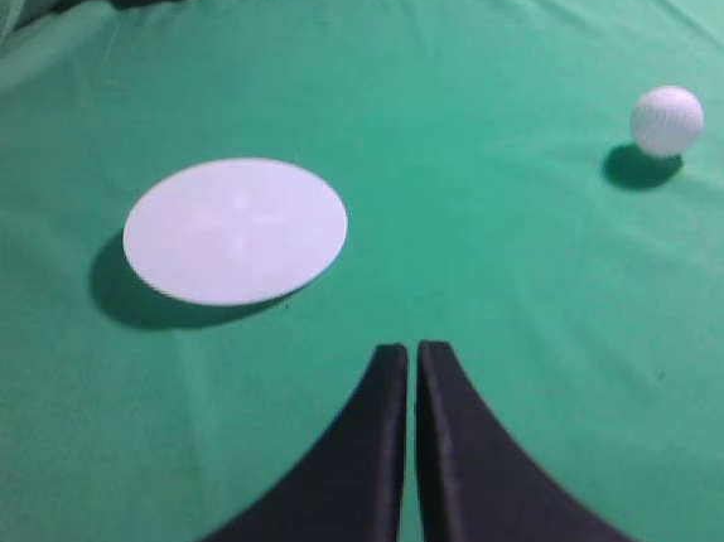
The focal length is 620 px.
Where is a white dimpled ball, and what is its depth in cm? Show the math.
Pixel: (669, 115)
Edges: (667, 86), (667, 156)
Apparent size = 156 − 86 = 70 px
Physical size ≈ 4.0 cm
Depth = focal length × physical size ÷ apparent size = 620 × 4.0 ÷ 70 = 35.4 cm
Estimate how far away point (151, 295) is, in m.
0.317
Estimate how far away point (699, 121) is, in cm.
35.3
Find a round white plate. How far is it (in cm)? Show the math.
Pixel: (236, 230)
Edges: (124, 232), (346, 232)
Apparent size = 346 − 124 = 222 px
Physical size ≈ 11.8 cm
Depth = focal length × physical size ÷ apparent size = 620 × 11.8 ÷ 222 = 33.0 cm
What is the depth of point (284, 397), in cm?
26.5
